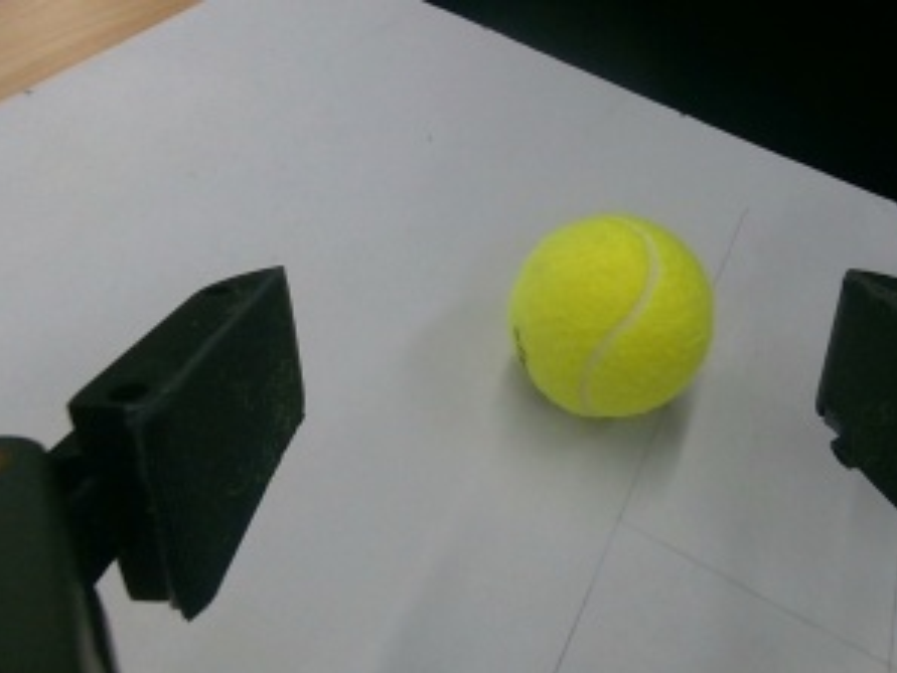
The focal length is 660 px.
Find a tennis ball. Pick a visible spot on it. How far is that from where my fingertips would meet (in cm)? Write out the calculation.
Where the fingertips would meet: pixel (547, 333), depth: about 10.8 cm
Tennis ball: pixel (611, 294), depth: about 18.8 cm
Ahead = object depth - fingertip depth = 18.8 - 10.8 = 8.0 cm
Right of the fingertips: about 2.2 cm
Down from the fingertips: about -1.5 cm
Straight-line distance = sqrt(ahead^2 + right^2 + down^2) = sqrt(8.0^2 + 2.2^2 + (-1.5)^2) = 8.4 cm
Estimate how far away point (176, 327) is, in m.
0.085
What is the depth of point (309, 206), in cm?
27.2
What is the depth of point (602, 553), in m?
0.204
